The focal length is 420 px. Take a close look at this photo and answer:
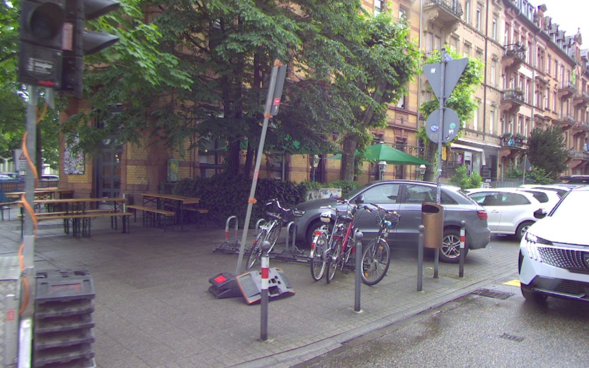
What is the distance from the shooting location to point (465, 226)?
8421mm

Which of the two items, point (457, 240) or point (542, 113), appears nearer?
point (457, 240)

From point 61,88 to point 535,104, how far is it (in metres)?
48.0

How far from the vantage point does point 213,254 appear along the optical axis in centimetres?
776

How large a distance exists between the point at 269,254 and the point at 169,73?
347 centimetres

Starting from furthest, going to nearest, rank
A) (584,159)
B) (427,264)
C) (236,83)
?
(584,159)
(236,83)
(427,264)

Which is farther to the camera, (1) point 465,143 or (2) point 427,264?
(1) point 465,143

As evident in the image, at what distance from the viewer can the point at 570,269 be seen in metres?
4.91

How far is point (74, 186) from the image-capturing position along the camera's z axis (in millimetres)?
14410

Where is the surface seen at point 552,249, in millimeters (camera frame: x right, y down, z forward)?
(3178, 777, 5215)

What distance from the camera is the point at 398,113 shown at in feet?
80.0

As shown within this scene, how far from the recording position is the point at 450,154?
32.5m

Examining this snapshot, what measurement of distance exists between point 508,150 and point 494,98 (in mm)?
4744

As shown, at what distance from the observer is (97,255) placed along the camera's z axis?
7322 millimetres

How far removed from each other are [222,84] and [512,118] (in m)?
35.0

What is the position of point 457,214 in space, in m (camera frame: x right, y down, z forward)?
(3.26, 0.58, 8.48)

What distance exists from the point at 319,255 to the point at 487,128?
3177 centimetres

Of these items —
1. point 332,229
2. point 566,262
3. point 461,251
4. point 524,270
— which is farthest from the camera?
point 461,251

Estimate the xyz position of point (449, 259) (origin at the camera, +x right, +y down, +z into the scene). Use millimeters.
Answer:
(3093, 1457, 8431)

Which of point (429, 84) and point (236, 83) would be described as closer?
point (429, 84)

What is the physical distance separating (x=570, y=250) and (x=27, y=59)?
5.77m

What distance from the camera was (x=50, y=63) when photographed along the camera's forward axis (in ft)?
10.2

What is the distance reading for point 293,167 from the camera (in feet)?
60.6
